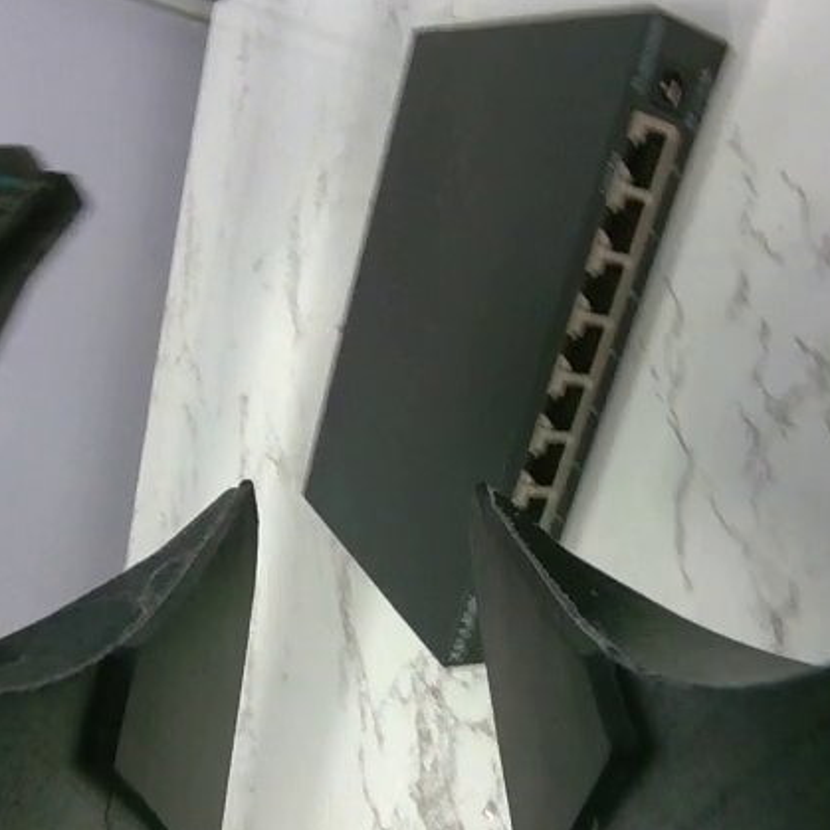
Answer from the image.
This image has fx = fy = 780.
Give me the side offset to the black box at (541, 139), measured from the fingertips. (in mm) Just the number. Positive means right. -> +42
Distance the end effector must still advance to come level with the black box at (541, 139), in mm? Just the number. -> 83
